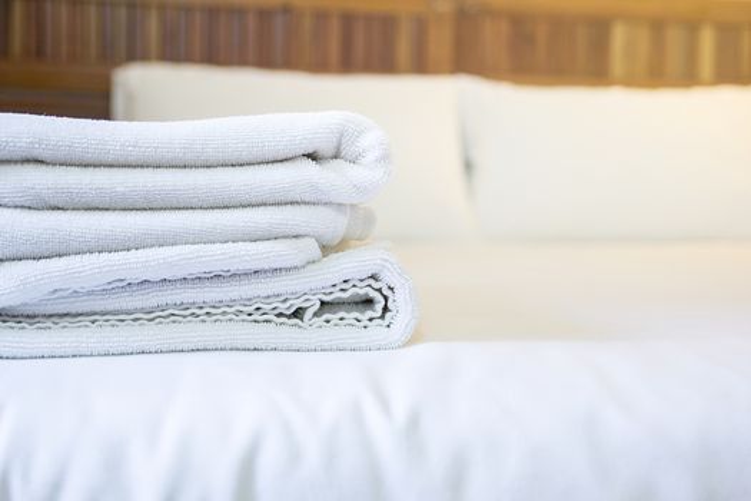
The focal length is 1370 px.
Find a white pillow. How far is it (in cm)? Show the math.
Pixel: (374, 98)
Edges: (119, 69), (462, 169)
Size in the image = √((462 - 119)² + (169 - 69)²) = 357 px
Actual size ≈ 68.0 cm
Distance = focal length · actual size / size in the image = 1370 · 68.0 / 357 = 261.0 cm
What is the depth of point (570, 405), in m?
1.50
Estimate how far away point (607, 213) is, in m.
2.61
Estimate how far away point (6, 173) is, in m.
1.57
